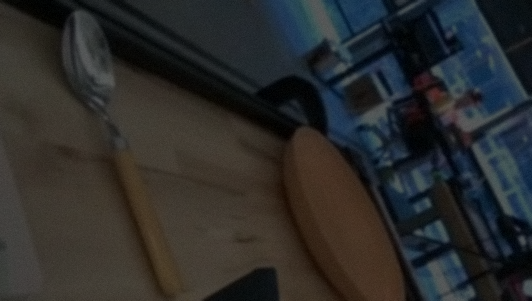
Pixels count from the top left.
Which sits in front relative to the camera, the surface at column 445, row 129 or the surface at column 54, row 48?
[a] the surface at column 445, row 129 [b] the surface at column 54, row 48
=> [b]
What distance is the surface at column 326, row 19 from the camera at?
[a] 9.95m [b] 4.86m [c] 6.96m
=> [b]
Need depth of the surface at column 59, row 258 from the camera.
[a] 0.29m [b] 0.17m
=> [a]
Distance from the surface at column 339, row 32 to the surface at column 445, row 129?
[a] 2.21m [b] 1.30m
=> [b]
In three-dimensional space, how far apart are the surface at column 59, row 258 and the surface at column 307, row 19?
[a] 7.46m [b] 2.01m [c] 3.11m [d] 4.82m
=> [d]
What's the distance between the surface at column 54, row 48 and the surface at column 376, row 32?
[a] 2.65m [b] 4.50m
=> [b]
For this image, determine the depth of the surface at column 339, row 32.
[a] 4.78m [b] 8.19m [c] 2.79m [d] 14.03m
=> [a]
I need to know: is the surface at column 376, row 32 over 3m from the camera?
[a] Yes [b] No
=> [a]
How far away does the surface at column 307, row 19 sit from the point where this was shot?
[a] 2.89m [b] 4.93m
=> [b]
